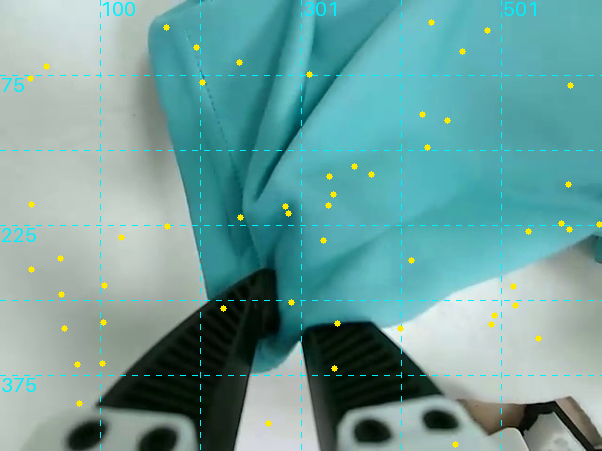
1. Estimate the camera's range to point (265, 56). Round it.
Approximately 16 cm.
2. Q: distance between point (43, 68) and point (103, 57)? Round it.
Approximately 3 cm.
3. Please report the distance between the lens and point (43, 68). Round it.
Approximately 19 cm.
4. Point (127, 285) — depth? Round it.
Approximately 24 cm.
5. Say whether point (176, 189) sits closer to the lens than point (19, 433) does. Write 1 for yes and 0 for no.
1
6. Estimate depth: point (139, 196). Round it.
Approximately 21 cm.
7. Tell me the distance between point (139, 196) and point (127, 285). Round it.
Approximately 5 cm.
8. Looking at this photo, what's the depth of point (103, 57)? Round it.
Approximately 19 cm.
